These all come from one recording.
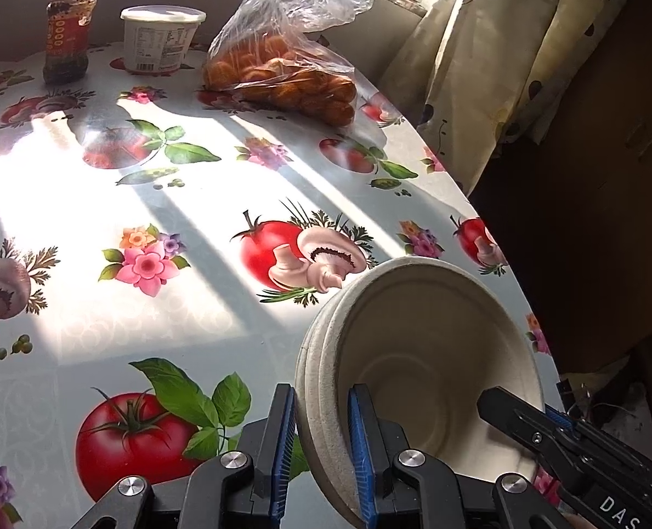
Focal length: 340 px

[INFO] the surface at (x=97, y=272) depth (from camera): 17cm
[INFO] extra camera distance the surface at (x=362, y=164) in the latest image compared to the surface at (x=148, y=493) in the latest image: 32cm
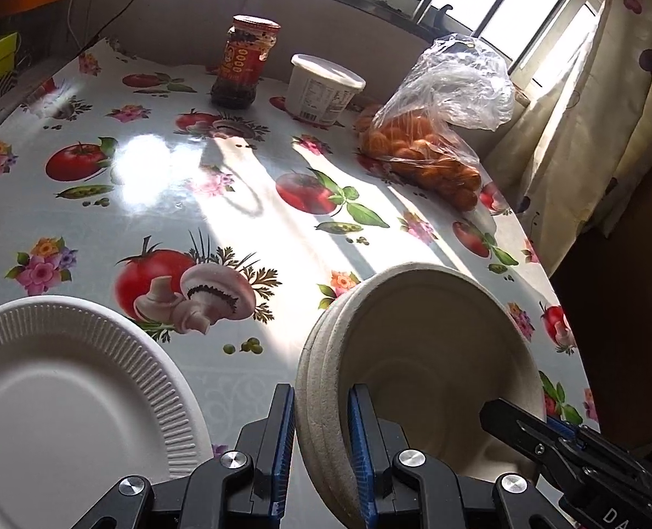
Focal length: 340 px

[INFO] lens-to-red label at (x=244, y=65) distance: 39cm
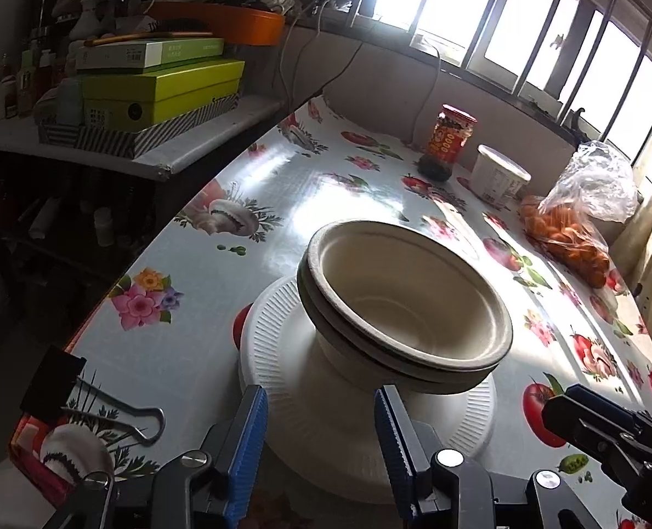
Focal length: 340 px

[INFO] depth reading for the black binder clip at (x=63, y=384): 15cm
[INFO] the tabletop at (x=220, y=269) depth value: 26cm
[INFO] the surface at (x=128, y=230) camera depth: 62cm
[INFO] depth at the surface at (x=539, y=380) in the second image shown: 15cm
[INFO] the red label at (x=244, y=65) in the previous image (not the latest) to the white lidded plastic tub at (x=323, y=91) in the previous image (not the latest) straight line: 12cm
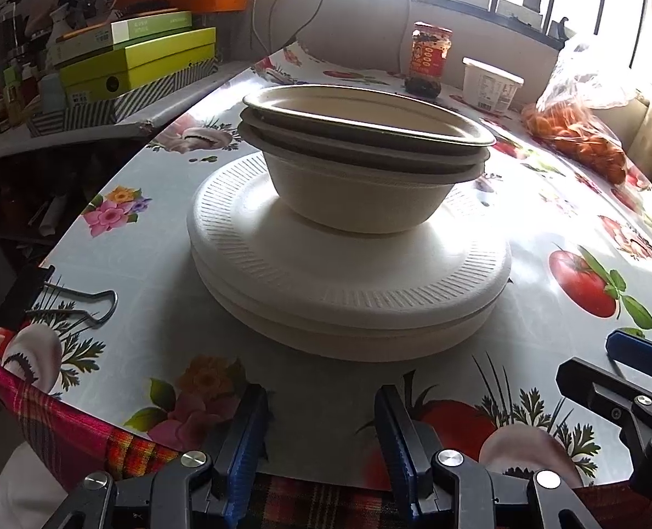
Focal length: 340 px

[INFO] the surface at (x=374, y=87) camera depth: 53cm
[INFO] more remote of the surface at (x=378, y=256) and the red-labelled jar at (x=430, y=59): The red-labelled jar at (x=430, y=59)
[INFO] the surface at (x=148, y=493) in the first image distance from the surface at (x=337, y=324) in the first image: 9cm
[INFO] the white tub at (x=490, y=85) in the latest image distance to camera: 49cm
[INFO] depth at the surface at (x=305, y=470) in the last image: 10cm
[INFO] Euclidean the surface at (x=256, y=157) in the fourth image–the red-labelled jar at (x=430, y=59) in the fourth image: 44cm
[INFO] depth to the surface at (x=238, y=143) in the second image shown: 37cm
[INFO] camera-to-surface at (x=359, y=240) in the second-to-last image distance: 23cm
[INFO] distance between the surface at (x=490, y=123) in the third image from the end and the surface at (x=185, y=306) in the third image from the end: 40cm
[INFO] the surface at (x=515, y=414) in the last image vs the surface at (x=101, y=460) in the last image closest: The surface at (x=101, y=460) in the last image
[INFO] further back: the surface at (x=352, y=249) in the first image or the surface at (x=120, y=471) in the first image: The surface at (x=352, y=249) in the first image
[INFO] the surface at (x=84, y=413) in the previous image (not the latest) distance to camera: 14cm
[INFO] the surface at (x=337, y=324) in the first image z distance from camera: 12cm
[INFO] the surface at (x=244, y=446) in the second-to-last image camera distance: 8cm
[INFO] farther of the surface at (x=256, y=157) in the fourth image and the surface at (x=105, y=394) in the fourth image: The surface at (x=256, y=157) in the fourth image
